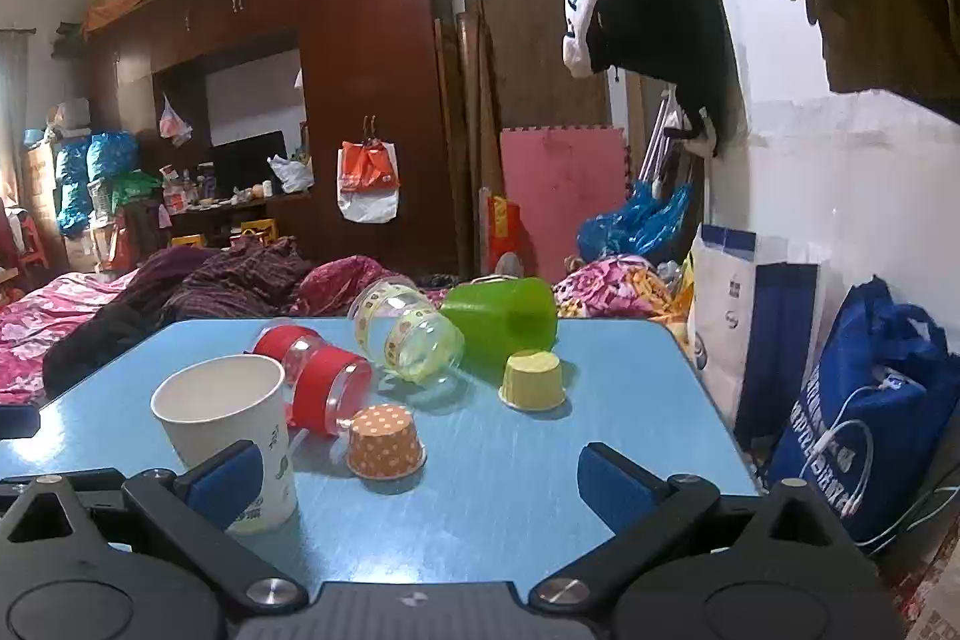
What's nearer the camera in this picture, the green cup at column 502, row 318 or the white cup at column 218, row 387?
white cup
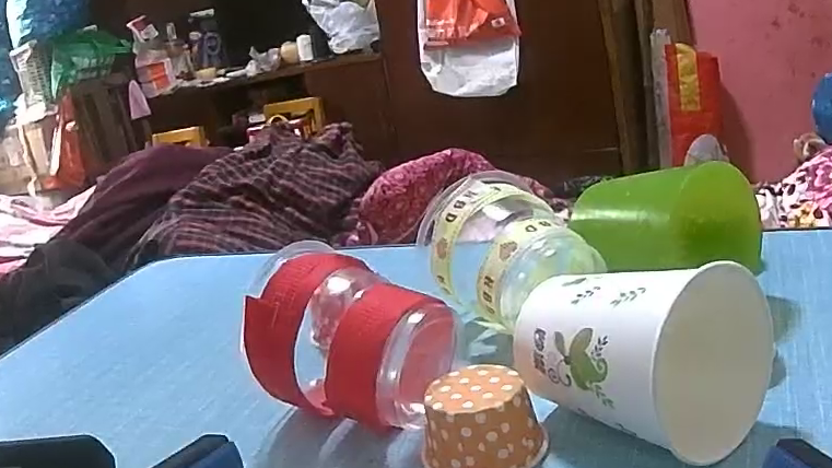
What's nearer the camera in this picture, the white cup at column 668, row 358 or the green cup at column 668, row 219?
white cup
